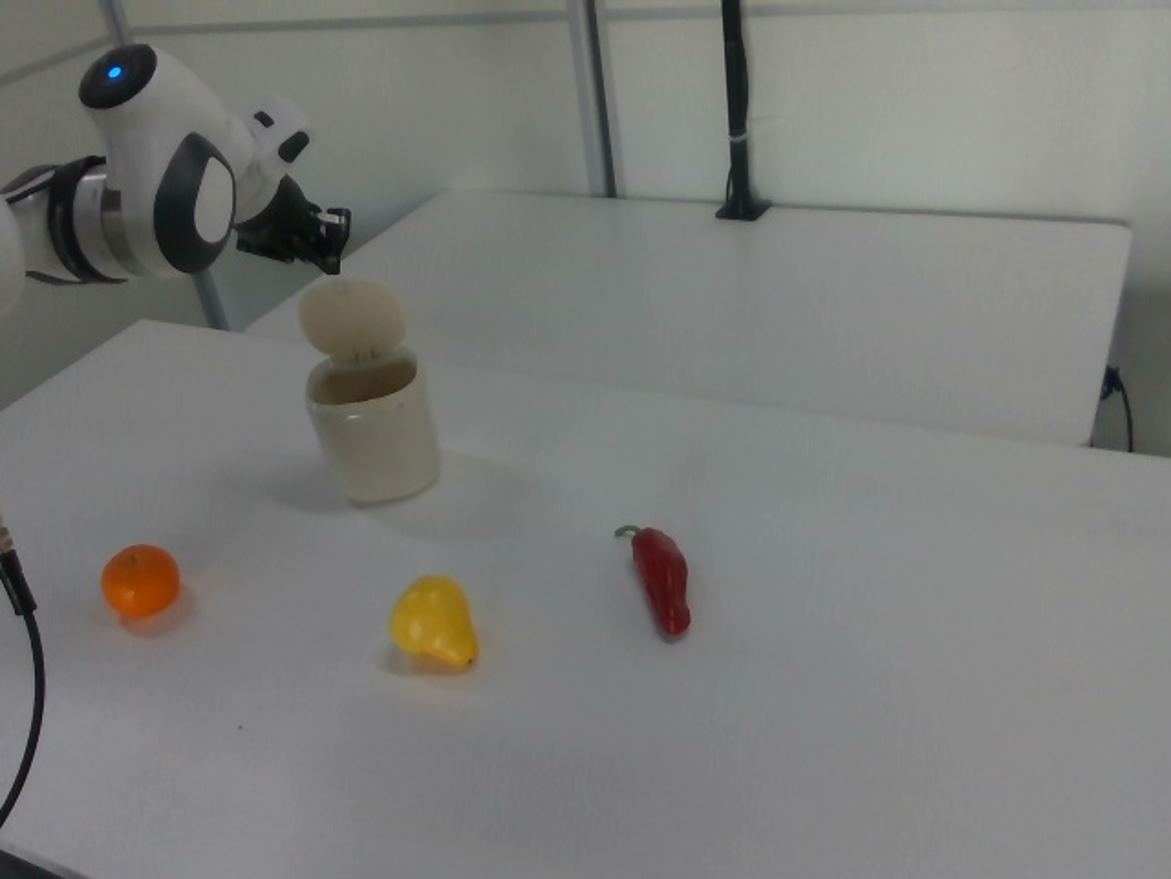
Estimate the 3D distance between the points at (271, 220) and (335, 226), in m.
0.077
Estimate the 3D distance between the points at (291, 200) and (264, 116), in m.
0.083
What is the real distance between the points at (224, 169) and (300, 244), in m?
0.200
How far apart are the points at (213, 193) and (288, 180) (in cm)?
15.6
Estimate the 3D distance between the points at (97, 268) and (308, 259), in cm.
27.9
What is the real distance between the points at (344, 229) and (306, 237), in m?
0.043
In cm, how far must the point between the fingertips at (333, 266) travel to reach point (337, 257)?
2.2
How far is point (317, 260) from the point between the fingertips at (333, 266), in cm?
3.3
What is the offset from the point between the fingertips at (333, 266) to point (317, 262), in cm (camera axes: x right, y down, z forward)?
-1.0, 0.1, -3.1
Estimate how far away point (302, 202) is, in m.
1.083
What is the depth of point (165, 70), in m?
0.887
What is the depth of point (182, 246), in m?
0.897
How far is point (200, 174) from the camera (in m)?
0.899
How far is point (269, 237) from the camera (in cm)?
107.2
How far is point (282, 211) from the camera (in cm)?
105.6
